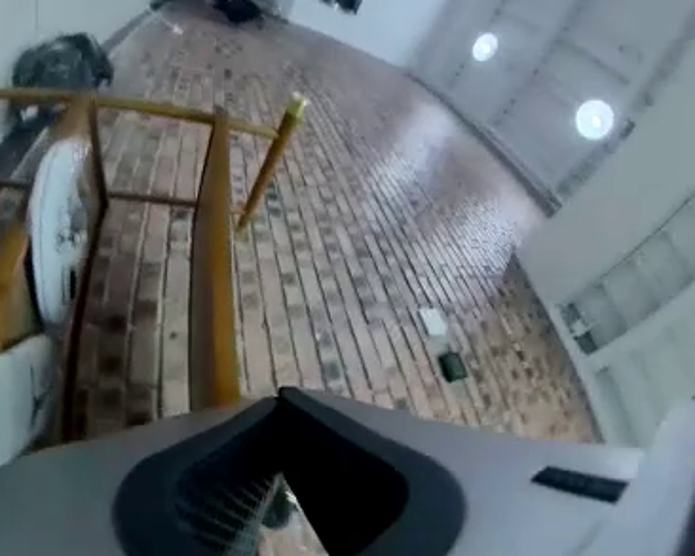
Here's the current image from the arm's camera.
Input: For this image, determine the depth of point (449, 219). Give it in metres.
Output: Maybe 1.535 metres.
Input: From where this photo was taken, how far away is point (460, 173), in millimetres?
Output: Roughly 2215 millimetres from the viewpoint.
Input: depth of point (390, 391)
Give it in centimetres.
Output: Its depth is about 73.7 centimetres.
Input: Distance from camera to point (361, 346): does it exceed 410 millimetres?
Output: Yes
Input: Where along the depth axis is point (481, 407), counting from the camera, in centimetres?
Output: Depth: 88.1 centimetres.
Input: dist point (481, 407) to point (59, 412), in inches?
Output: Around 42.3 inches.
